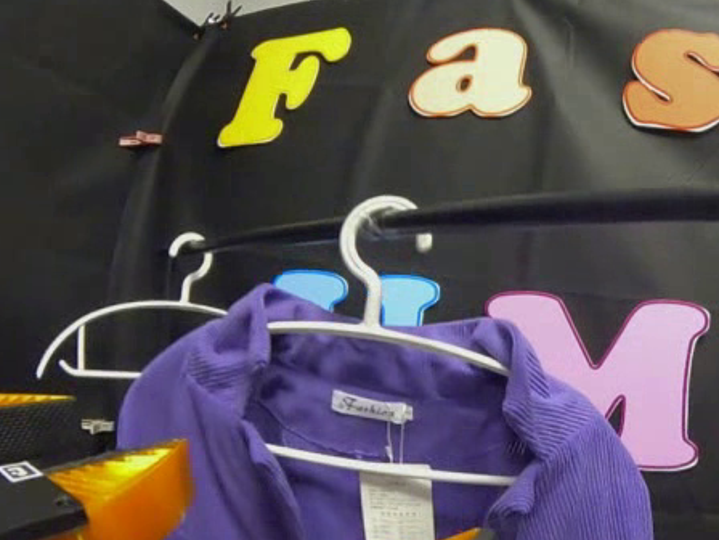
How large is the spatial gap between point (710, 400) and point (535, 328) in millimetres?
294

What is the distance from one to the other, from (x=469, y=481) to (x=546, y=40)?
2.827 ft

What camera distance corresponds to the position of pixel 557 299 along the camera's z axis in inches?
28.28

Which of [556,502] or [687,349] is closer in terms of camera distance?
[556,502]

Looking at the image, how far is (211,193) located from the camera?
1.066 meters

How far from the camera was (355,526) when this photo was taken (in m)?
0.323

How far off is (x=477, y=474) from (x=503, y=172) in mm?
616

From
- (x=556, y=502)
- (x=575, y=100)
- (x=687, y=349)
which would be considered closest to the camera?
(x=556, y=502)

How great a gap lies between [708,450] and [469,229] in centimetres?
61.8

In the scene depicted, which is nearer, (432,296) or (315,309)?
(315,309)

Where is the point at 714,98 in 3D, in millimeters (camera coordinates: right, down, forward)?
(553, -348, 663)

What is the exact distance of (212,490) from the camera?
0.306m

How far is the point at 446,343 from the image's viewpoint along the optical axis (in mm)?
340

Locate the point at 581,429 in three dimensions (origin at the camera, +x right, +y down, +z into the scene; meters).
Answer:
(0.127, 0.110, 0.273)

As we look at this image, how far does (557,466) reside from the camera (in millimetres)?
261

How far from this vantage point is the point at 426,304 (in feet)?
2.652

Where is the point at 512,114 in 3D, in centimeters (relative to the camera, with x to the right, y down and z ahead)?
(24.1, -30.2, 81.8)

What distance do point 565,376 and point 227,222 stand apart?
0.725 metres

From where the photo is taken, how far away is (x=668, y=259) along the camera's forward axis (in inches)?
25.68

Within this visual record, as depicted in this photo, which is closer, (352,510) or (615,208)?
(615,208)

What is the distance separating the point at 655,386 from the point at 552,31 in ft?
2.449

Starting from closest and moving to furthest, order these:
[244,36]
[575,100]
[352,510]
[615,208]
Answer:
1. [615,208]
2. [352,510]
3. [575,100]
4. [244,36]

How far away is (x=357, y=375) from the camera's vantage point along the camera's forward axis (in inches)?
13.48
